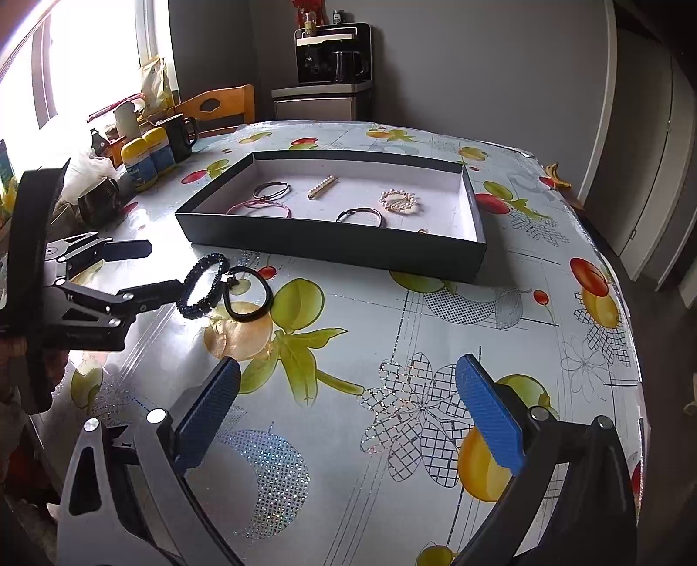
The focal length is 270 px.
Query: What distance separates the box located at (331, 248) from the camera? Reply in plain English.
Result: Its depth is about 21.7 cm.
Query: How far away from the viewer does the dark mug located at (181, 136) sit? Reply in plain English.
Result: I'd estimate 48.4 cm.
Query: Looking at this photo, what's the depth of the banana located at (560, 182)? Reply in plain English.
Result: Somewhere near 81.6 cm.
Query: If I'm looking through this camera, how far away is point (164, 203)? Reply in plain English.
Result: About 35.2 cm from the camera.
Query: Find the depth of point (155, 224). Reply in plain English.
Result: Roughly 30.9 cm from the viewpoint.
Query: Work out how far the box located at (331, 248) is from the dark mug located at (181, 136). Reply in plain English.
Result: ~57.3 cm
Query: depth of the wooden chair located at (218, 107)
Reply in plain English.
Result: Close to 69.2 cm.
Query: How do point (159, 94) and point (504, 95) compare, which is closer to the camera? Reply in plain English.
Result: Point (159, 94), by the look of it.
